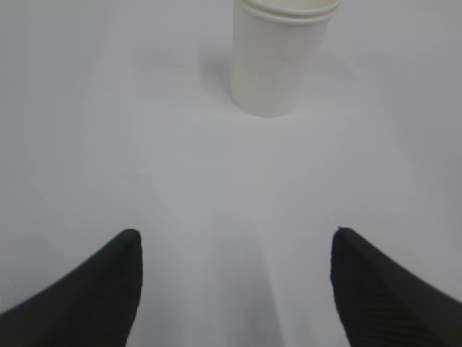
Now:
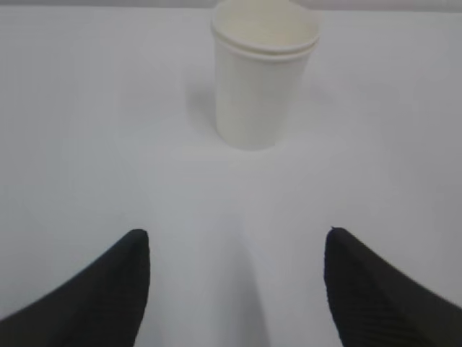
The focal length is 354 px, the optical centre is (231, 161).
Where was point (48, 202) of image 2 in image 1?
[69, 158]
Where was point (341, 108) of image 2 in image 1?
[356, 79]
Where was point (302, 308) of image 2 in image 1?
[311, 265]
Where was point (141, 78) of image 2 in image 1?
[157, 43]
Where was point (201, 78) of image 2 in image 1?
[217, 45]
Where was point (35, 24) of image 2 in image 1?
out of view
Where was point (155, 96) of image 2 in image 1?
[171, 61]
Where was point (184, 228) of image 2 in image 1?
[199, 188]
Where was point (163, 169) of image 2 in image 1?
[179, 132]
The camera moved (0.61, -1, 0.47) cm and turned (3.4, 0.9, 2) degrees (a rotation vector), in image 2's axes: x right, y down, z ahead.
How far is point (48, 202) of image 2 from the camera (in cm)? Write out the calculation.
In image 1: (69, 158)
Lens distortion: small
Without the rotation = (69, 158) rotated by (-3.4, -0.9, -2) degrees = (62, 185)
Disparity in y = 185 - 202 = -17 px
Pixels from centre = 185 - 161 = 24 px
Depth = (focal length · move down - pixels from centre · move ahead) / disparity = (354 · (-1) - 24 · 0.47) / (-17) = (-354 - 11.28) / (-17) = -365.28 / (-17) = 21.5 cm
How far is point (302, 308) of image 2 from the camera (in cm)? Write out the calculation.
In image 1: (311, 265)
Lens distortion: small
Without the rotation = (311, 265) rotated by (-3.4, -0.9, -2) degrees = (311, 285)
Disparity in y = 285 - 308 = -23 px
Pixels from centre = 285 - 161 = 124 px
Depth = (focal length · move down - pixels from centre · move ahead) / disparity = (354 · (-1) - 124 · 0.47) / (-23) = (-354 - 58.28) / (-23) = -412.28 / (-23) = 17.9 cm
